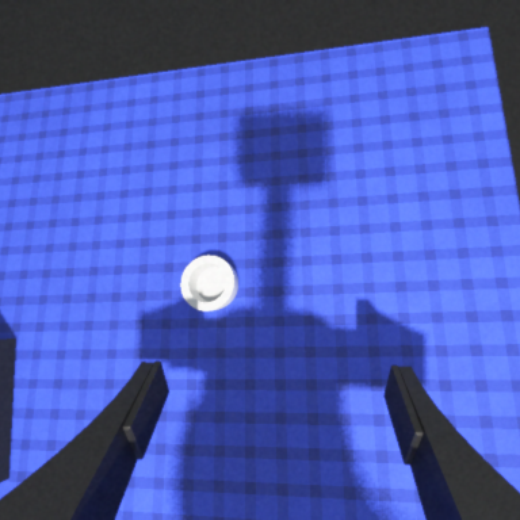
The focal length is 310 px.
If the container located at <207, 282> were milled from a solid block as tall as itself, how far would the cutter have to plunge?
About 0.01 metres
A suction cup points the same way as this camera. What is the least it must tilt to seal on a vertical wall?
About 74°
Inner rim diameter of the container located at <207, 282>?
About 0.02 metres
